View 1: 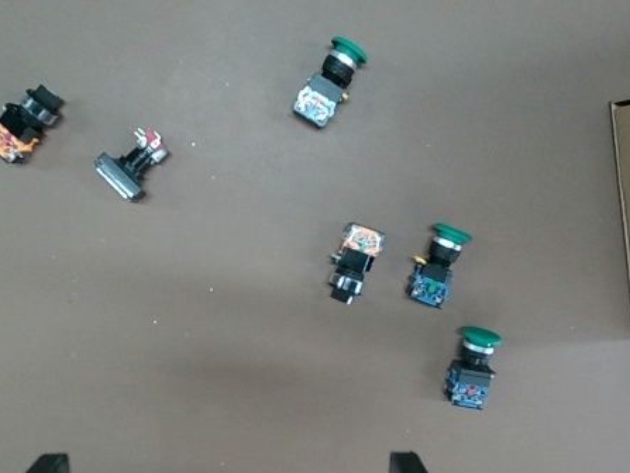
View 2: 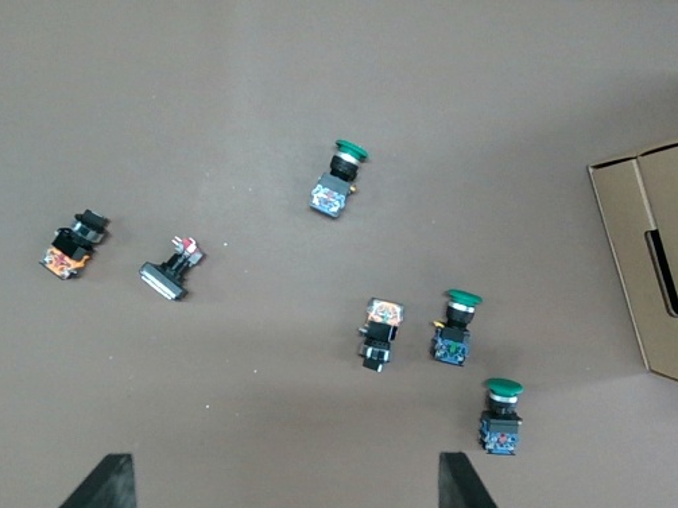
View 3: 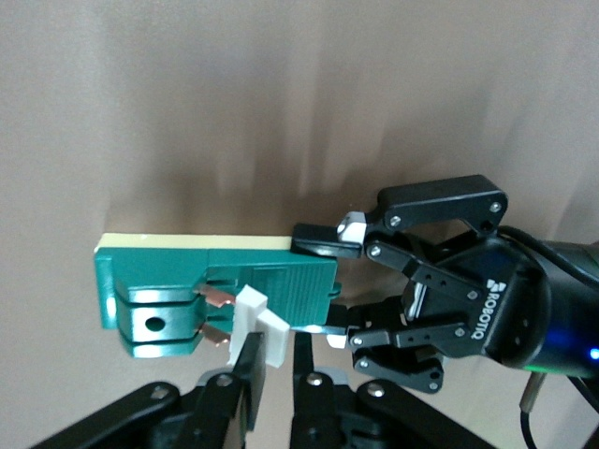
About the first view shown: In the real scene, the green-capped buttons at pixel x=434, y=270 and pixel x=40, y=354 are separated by 0.411 m, point to point.
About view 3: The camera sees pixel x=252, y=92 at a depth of 0.172 m.
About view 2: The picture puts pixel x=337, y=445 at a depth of 0.580 m.
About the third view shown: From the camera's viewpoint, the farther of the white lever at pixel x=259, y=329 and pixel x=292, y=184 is pixel x=292, y=184.
